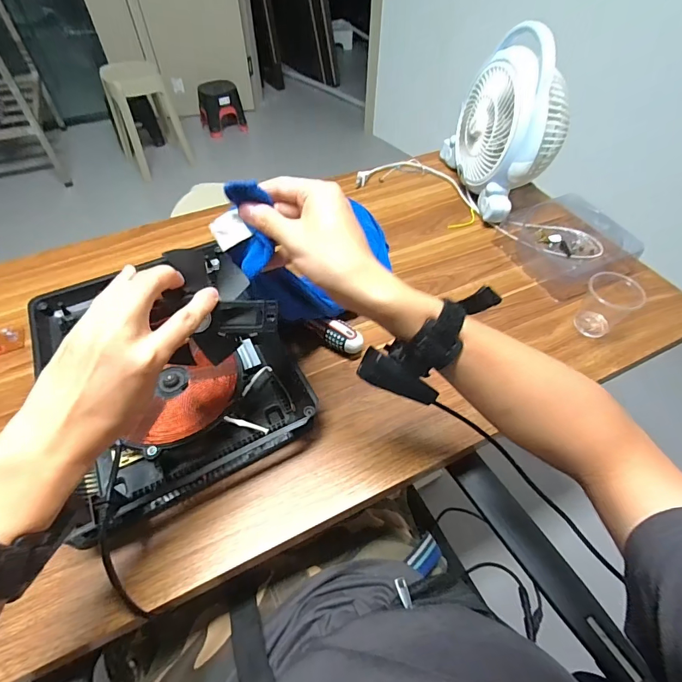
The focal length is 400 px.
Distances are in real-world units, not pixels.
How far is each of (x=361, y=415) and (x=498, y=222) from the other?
454 mm

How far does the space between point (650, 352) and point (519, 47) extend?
0.521m

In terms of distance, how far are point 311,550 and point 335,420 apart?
18.1cm

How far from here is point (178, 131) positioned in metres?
2.195

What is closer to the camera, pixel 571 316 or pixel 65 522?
pixel 65 522

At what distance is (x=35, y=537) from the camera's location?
0.837ft

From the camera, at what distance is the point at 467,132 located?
75.7 cm

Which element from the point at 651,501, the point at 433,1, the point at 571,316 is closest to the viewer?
the point at 651,501

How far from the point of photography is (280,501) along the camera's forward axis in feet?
1.426

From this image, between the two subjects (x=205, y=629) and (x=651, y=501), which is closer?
(x=651, y=501)

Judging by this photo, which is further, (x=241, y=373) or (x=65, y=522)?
(x=241, y=373)

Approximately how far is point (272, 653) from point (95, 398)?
1.143 ft

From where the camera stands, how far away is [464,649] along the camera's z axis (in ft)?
1.169

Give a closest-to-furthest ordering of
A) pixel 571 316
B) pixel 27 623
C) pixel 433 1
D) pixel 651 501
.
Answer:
pixel 651 501, pixel 27 623, pixel 571 316, pixel 433 1

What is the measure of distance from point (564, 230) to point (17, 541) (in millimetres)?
845

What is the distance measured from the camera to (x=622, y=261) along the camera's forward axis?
69.6 cm

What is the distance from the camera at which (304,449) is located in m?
0.475

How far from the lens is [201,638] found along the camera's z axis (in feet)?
1.526

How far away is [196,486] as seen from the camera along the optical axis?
17.41 inches

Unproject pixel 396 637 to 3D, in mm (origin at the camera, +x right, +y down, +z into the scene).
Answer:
(53, 282, 381)

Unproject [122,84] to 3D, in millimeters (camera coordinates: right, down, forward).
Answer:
(-1077, -1265, 1969)

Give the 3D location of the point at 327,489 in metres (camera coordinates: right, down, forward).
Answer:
(-0.015, 0.164, 0.441)

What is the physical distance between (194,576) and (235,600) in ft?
0.415
